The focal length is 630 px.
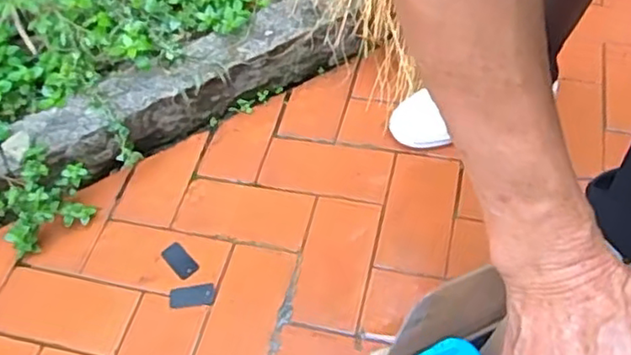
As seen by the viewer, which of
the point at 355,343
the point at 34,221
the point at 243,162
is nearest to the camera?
the point at 355,343

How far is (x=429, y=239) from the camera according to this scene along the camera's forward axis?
856 mm

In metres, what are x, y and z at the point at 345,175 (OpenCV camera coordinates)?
(0.045, -0.003, 0.937)

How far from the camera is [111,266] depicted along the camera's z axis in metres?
0.885

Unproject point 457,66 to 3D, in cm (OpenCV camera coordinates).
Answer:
(6.5, -5.1, 28.6)

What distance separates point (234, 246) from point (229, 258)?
0.063ft

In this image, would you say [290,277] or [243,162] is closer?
[290,277]

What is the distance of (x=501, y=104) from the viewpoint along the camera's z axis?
28.9 centimetres

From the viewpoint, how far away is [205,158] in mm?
987

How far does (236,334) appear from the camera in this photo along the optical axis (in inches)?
31.79

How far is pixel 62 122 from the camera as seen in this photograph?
0.925 m

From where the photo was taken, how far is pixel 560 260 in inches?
12.29

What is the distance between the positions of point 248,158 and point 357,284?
0.278 metres

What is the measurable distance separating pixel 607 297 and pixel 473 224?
1.843 feet

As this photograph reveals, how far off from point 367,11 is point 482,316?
67.8cm

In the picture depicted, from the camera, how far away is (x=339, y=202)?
2.982ft

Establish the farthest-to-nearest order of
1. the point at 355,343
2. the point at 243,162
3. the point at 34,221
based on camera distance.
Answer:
the point at 243,162, the point at 34,221, the point at 355,343

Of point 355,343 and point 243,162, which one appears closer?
point 355,343

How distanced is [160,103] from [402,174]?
0.373 m

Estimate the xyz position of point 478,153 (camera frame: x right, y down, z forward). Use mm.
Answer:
(79, -12, 306)

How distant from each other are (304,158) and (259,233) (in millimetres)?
147

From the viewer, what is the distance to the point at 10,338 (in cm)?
83.1
